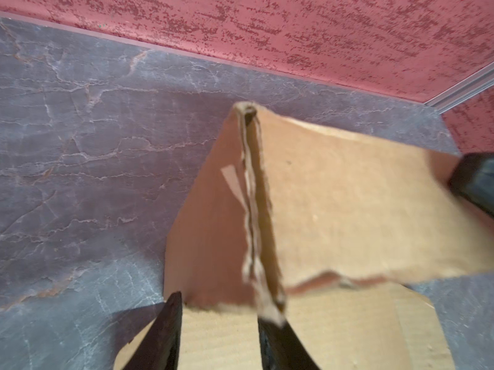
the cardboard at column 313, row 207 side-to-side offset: Right: 2.6 centimetres.
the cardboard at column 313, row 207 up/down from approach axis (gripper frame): Up: 5.6 centimetres.
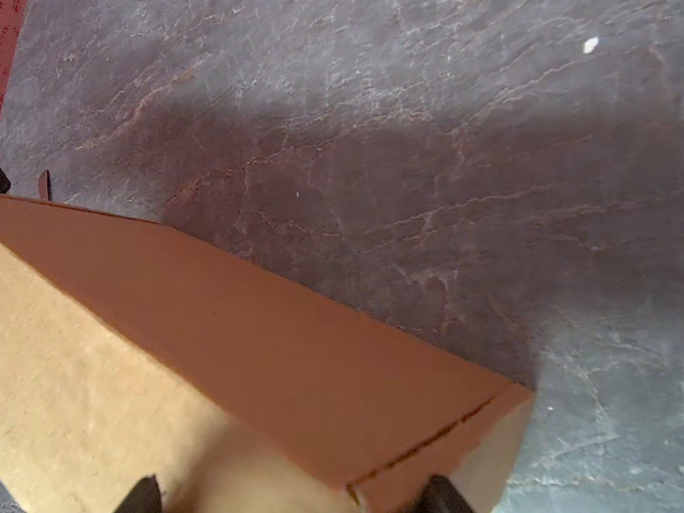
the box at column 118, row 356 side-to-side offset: Left: 4.4 centimetres.
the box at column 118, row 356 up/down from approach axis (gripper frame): Up: 1.1 centimetres.
